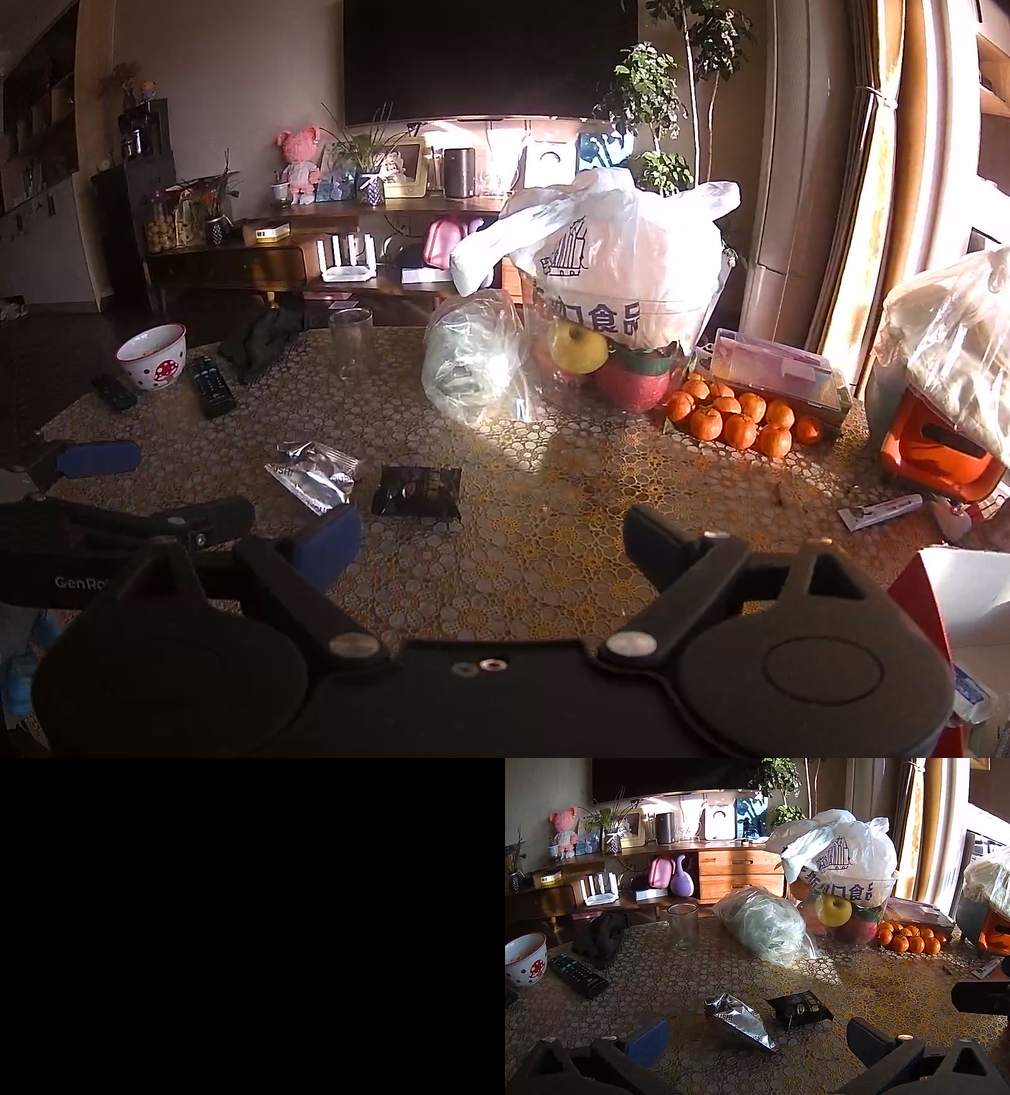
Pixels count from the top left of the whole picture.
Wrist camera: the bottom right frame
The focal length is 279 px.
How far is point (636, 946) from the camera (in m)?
0.492
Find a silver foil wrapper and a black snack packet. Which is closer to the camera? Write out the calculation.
Silver foil wrapper: pixel (738, 1019), depth ≈ 27.2 cm
Black snack packet: pixel (800, 1009), depth ≈ 31.7 cm
Compare the depths: 27.2 < 31.7
Closer to the camera: silver foil wrapper
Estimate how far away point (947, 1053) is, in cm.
7.5
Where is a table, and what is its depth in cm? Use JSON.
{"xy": [872, 980], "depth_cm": 41.6}
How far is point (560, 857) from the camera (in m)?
1.517
